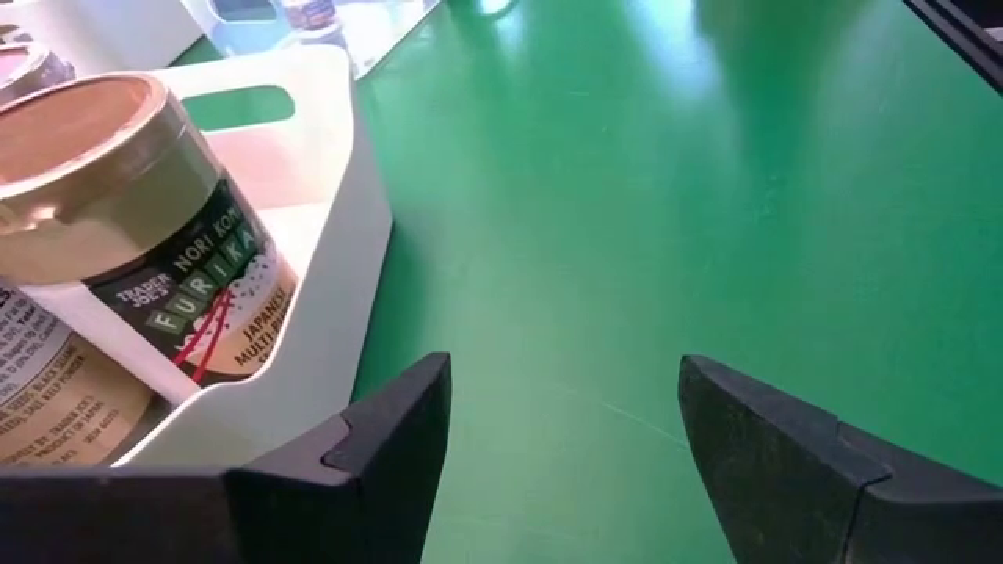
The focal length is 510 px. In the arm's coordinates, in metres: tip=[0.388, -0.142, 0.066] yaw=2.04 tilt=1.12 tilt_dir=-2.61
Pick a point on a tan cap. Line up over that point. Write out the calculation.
Tan cap: at (110, 166)
Going straight down, the gripper lands at: (567, 499)
Gap right in the image ≈ -0.090 m
Gap up in the image ≈ 0.031 m
Image right, in the arm's axes = (cos(yaw), sin(yaw)) = (cos(2.04), sin(2.04)) = (-0.452, 0.892)
Image up, in the arm's axes = (-sin(yaw), cos(yaw)) = (-0.892, -0.452)
Move = gap right × image right + gap up × image up = -0.090 × (-0.452, 0.892) + 0.031 × (-0.892, -0.452) = (0.013, -0.094) m
Target = tip + move = (0.388, -0.142) + (0.013, -0.094) = (0.401, -0.236) m
Length of the move = √(0.013² + (-0.094)²) = 0.095 m
Lined up to begin with (within 0.02 m)? 0.095 ≥ 0.02, so no
